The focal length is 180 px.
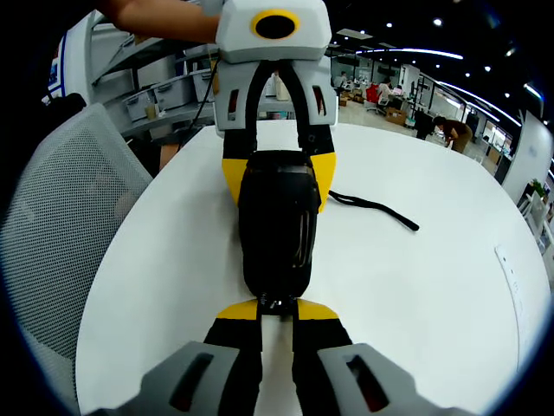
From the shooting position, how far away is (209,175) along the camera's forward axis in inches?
9.78

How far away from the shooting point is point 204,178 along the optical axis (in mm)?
243

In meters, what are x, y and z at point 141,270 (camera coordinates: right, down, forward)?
(-0.135, 0.055, 0.136)

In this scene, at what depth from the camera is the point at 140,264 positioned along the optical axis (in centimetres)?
14.0

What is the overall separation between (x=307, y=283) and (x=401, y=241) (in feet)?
0.412

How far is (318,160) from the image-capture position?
13.2 centimetres

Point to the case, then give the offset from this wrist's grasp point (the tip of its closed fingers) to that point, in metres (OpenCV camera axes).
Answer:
(277, 221), offset (-0.005, -0.058, -0.034)

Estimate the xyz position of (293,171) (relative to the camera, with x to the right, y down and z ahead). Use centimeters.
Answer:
(0.7, -2.4, 9.9)

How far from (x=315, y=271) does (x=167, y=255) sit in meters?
0.139

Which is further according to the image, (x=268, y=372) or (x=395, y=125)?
(x=395, y=125)

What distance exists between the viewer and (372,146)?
33.3cm

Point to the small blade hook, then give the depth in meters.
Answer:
(277, 303), 0.106 meters

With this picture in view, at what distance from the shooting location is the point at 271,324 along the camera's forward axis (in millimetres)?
113

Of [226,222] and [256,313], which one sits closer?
[256,313]

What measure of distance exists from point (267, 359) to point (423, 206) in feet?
0.857

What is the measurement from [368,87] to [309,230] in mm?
5629

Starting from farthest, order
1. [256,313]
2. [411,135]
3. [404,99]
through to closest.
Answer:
[404,99] → [411,135] → [256,313]

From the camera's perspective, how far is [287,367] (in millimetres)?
90

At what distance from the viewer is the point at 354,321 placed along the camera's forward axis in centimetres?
11.1
